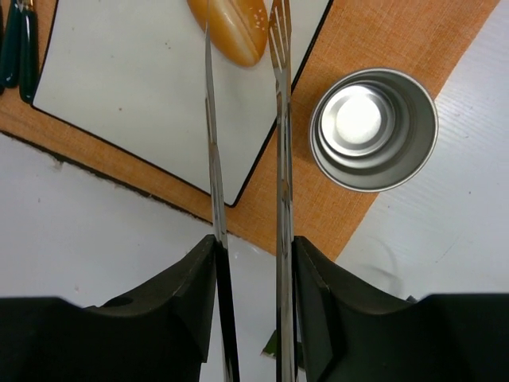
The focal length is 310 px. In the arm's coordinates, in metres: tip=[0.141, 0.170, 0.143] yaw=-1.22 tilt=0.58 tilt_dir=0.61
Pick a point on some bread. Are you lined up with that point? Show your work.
Bread: at (230, 32)
Going straight down, the gripper lands at: (281, 174)
Offset right in the picture ≈ -0.035 m
Offset up in the picture ≈ 0.111 m
Picture right, in the arm's axes = (cos(yaw), sin(yaw)) = (cos(-1.22), sin(-1.22)) = (0.344, -0.939)
Picture up, in the arm's axes = (-sin(yaw), cos(yaw)) = (0.939, 0.344)
Move = offset right × picture right + offset up × picture up = -0.035 × (0.344, -0.939) + 0.111 × (0.939, 0.344) = (0.092, 0.071) m
Target = tip + move = (0.141, 0.170) + (0.092, 0.071) = (0.233, 0.241) m
Distance to move = √(0.092² + 0.071²) = 0.116 m
Lined up (within 0.02 m)? 0.116 ≥ 0.02, so no
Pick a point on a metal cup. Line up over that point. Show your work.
Metal cup: at (374, 126)
Going straight down, the gripper lands at: (281, 174)
Offset right in the picture ≈ 0.077 m
Offset up in the picture ≈ 0.043 m
Picture right, in the arm's axes = (cos(yaw), sin(yaw)) = (cos(-1.22), sin(-1.22)) = (0.344, -0.939)
Picture up, in the arm's axes = (-sin(yaw), cos(yaw)) = (0.939, 0.344)
Move = offset right × picture right + offset up × picture up = 0.077 × (0.344, -0.939) + 0.043 × (0.939, 0.344) = (0.067, -0.058) m
Target = tip + move = (0.141, 0.170) + (0.067, -0.058) = (0.208, 0.112) m
Distance to move = √(0.067² + (-0.058)²) = 0.089 m
Already lined up (within 0.02 m)? 0.089 ≥ 0.02, so no
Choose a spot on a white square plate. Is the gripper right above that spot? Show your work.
White square plate: at (119, 72)
Going straight down, the gripper lands at: (281, 174)
Offset right in the picture ≈ -0.144 m
Offset up in the picture ≈ 0.089 m
Picture right, in the arm's axes = (cos(yaw), sin(yaw)) = (cos(-1.22), sin(-1.22)) = (0.344, -0.939)
Picture up, in the arm's axes = (-sin(yaw), cos(yaw)) = (0.939, 0.344)
Move = offset right × picture right + offset up × picture up = -0.144 × (0.344, -0.939) + 0.089 × (0.939, 0.344) = (0.034, 0.166) m
Target = tip + move = (0.141, 0.170) + (0.034, 0.166) = (0.175, 0.336) m
Distance to move = √(0.034² + 0.166²) = 0.169 m
Lined up (within 0.02 m)? 0.169 ≥ 0.02, so no
